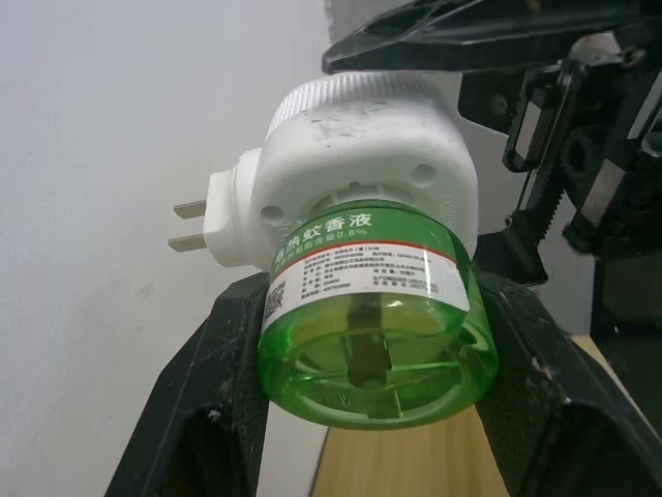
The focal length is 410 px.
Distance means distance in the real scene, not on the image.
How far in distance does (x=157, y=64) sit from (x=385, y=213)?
0.704 ft

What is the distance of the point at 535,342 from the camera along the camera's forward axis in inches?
2.47

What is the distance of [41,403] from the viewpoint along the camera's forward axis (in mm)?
157

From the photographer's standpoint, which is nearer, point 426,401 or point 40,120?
point 426,401

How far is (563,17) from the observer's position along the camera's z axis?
3.25 inches

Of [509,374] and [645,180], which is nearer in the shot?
[509,374]

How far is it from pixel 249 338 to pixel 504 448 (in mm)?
47

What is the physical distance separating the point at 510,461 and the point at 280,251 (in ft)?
0.179

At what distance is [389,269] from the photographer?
0.063 meters

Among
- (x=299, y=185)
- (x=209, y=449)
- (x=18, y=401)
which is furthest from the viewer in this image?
(x=18, y=401)

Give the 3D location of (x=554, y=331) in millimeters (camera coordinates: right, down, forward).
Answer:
(37, 14, 66)

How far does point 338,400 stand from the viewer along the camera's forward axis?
72 mm

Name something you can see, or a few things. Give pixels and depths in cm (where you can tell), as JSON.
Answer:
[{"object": "clear green liquid bottle", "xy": [372, 312]}, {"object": "white mosquito repellent heater", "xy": [357, 155], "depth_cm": 8.1}]

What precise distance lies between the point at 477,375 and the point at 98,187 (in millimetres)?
183

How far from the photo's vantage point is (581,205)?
123 millimetres

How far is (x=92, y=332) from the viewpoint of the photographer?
0.595 feet

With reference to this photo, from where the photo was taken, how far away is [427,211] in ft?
0.295

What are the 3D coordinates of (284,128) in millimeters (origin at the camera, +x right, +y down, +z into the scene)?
(-10, -26, 91)
